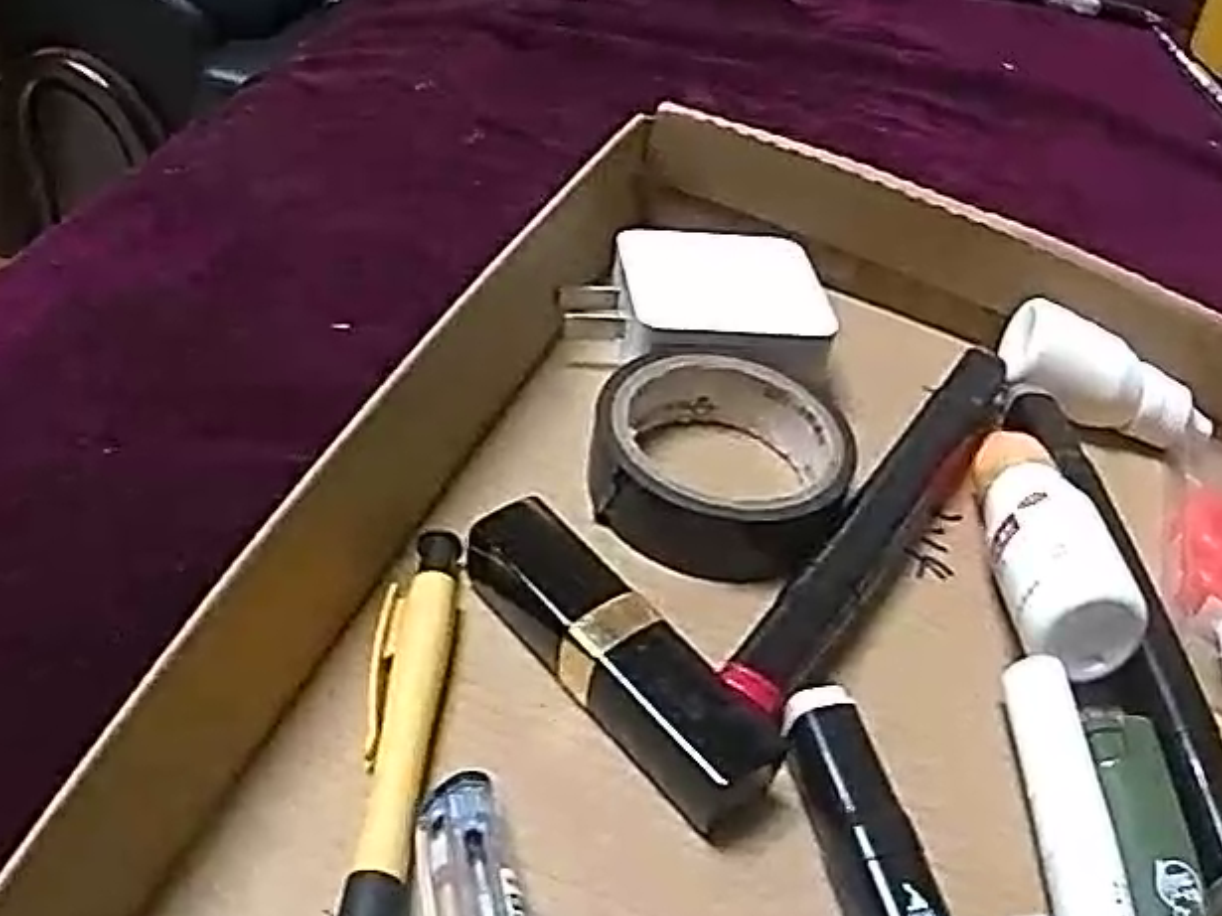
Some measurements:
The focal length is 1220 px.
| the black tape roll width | 2.1 inches |
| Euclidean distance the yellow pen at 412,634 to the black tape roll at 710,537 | 2.5 inches |
